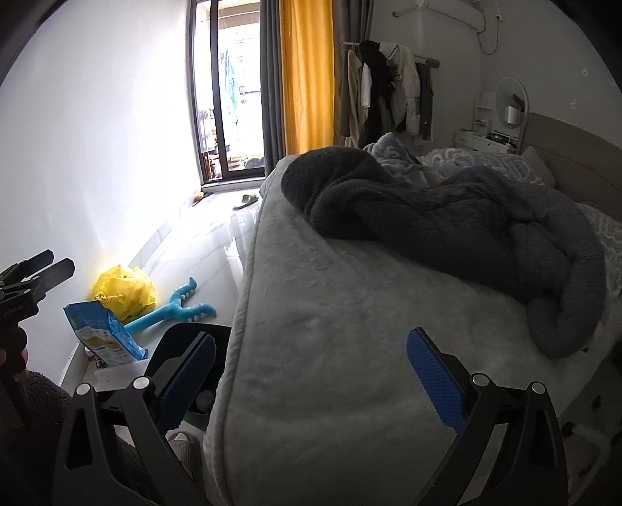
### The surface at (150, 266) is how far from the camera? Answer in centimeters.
It's 121.3 cm away.

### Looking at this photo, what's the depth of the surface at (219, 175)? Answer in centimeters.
235.6 cm, roughly.

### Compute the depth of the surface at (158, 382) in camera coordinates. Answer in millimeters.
Looks like 65 mm.

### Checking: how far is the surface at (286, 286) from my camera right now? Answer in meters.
Depth: 0.371 m.

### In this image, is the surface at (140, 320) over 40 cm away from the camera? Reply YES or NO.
YES

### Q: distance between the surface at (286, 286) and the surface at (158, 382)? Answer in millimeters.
~307 mm

